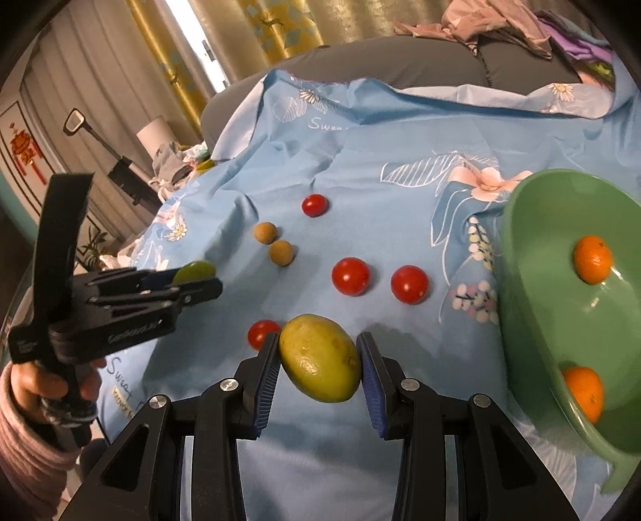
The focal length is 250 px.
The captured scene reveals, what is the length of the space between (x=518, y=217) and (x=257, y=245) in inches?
10.48

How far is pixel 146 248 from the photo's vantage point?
400mm

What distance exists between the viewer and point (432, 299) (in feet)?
0.567

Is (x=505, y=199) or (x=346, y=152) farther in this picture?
(x=346, y=152)

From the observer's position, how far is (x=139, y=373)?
0.219 metres

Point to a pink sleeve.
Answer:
(24, 425)

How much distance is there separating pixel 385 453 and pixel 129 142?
5.686 feet

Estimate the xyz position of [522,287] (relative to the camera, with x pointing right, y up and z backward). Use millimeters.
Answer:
(85, -5, -78)

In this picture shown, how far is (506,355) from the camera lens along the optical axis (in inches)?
3.91

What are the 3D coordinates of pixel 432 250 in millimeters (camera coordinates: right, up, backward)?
(100, 22, -202)

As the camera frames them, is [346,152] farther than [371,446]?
Yes

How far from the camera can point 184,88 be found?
767 mm

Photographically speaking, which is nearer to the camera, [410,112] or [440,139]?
[440,139]

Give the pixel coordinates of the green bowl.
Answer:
(533,320)

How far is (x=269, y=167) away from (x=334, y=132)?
15.1 centimetres

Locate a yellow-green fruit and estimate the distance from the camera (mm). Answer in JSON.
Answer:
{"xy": [319, 362], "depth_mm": 95}

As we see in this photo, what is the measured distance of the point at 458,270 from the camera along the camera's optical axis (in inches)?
6.19

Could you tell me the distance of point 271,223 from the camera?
0.283 metres

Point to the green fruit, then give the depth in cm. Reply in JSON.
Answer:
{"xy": [194, 271], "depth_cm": 18.8}

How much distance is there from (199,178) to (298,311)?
1.735 ft

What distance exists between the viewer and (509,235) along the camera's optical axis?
94mm
